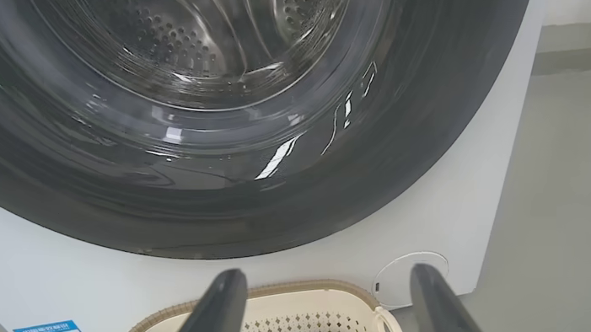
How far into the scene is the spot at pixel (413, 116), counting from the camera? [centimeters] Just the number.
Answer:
34.3
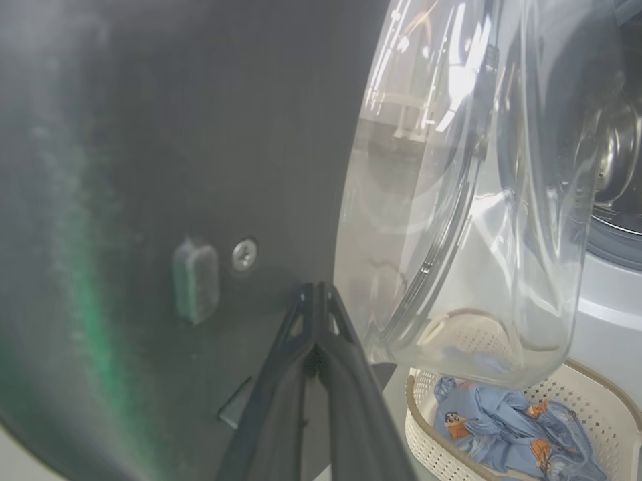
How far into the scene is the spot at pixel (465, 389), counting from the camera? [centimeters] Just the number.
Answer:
48.3
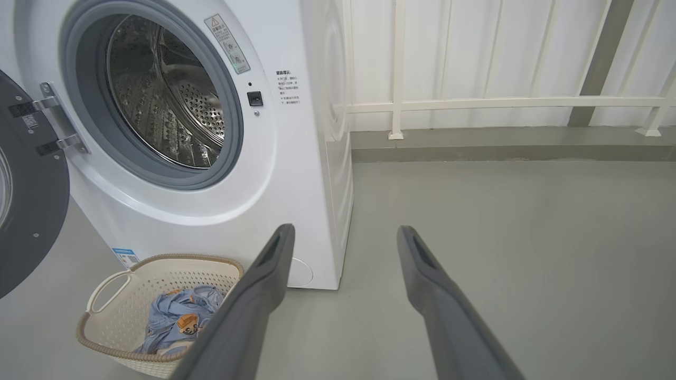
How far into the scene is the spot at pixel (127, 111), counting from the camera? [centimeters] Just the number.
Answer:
50.9
